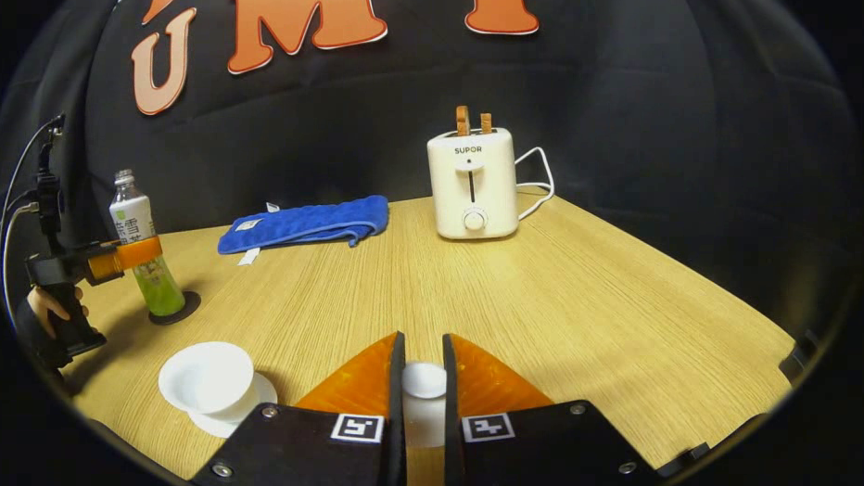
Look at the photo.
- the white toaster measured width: 12 centimeters
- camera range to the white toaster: 39 centimeters
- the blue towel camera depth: 53 centimeters
